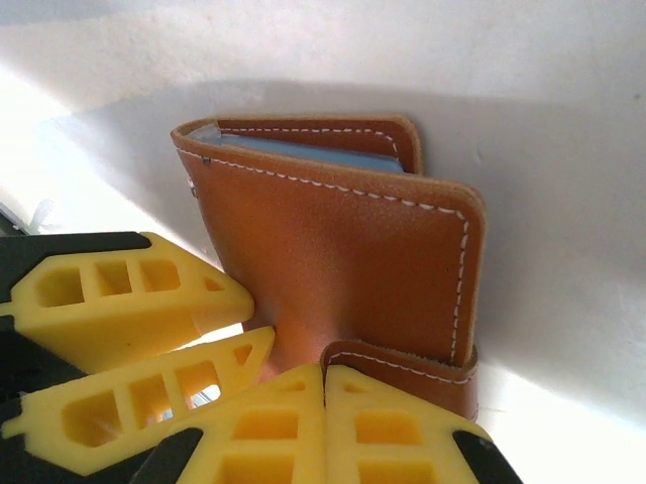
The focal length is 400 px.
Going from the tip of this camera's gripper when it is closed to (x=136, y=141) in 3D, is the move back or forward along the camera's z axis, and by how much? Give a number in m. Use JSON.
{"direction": "forward", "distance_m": 0.049}

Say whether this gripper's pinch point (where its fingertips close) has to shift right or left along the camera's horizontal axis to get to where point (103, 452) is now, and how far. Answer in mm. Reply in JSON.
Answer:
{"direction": "left", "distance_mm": 44}

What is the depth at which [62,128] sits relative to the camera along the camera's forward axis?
179mm

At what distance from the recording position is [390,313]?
0.080 meters

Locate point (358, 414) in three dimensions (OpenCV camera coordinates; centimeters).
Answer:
(0.7, 3.0, 6.9)

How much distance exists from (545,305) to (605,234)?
1.9 cm

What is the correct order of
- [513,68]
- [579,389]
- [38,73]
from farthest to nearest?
[38,73], [579,389], [513,68]

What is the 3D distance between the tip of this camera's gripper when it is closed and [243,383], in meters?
0.022

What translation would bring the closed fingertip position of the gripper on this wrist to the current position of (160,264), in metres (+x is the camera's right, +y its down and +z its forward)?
(-0.047, -0.027, 0.019)

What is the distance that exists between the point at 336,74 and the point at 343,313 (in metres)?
0.051

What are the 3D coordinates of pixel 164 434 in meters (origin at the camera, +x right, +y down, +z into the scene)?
(-0.034, 0.041, 0.084)

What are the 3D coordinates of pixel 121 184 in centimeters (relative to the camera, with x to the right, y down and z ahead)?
(-8.6, -2.5, 16.9)

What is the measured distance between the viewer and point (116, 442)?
0.080 meters

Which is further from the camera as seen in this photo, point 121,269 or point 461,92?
point 121,269

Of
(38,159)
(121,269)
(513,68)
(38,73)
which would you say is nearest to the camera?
(513,68)

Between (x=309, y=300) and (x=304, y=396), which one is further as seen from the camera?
(x=309, y=300)

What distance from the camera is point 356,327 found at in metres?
0.089

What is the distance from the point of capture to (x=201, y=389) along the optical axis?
0.104 metres

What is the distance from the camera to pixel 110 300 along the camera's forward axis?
0.098 m

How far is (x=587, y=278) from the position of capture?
0.069 m

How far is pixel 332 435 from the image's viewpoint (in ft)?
0.201

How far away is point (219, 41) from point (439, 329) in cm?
8.2

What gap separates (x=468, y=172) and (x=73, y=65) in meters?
0.147

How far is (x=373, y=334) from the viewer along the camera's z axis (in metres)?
0.086

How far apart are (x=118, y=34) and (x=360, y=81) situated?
85 mm

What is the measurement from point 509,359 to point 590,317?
2.2 cm

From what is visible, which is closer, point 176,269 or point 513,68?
point 513,68
